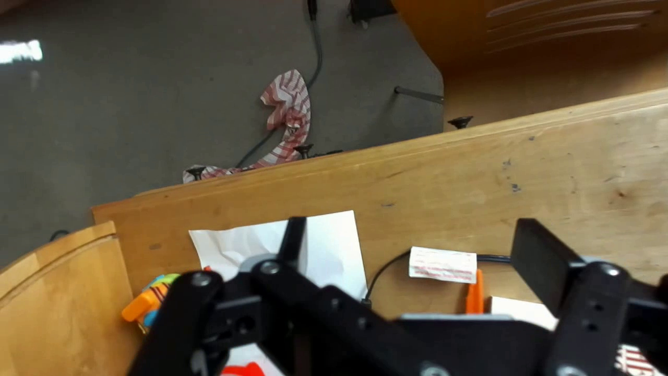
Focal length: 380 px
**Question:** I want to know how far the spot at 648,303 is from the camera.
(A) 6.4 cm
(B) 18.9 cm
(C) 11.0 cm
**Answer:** C

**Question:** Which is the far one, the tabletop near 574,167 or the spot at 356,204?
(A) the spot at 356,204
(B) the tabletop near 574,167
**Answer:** A

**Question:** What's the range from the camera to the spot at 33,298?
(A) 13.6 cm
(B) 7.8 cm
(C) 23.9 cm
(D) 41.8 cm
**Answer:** D

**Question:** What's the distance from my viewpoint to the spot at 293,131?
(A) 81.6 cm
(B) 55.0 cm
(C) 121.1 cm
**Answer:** C

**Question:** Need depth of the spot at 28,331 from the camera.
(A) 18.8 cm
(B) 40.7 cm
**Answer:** B

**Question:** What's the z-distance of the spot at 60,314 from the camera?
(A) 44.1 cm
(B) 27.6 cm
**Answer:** A

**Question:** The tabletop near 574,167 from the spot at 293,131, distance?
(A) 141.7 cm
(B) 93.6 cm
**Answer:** B

